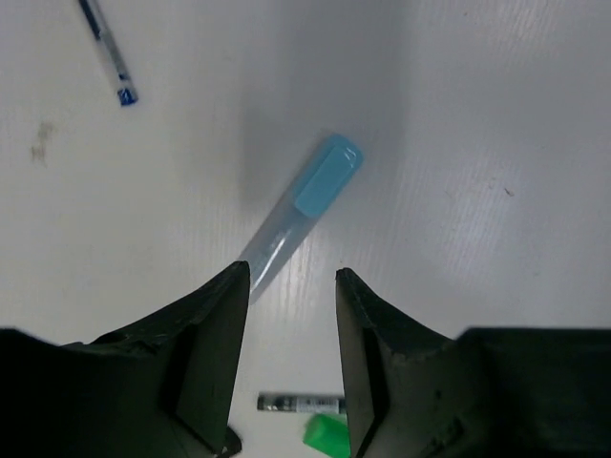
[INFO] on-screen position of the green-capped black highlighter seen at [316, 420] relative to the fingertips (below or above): Below.
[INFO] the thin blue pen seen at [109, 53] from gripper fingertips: 15.9 centimeters.
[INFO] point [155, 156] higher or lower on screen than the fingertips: Higher.
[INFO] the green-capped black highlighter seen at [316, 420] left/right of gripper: Right.
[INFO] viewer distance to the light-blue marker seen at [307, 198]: 20.7 centimeters.
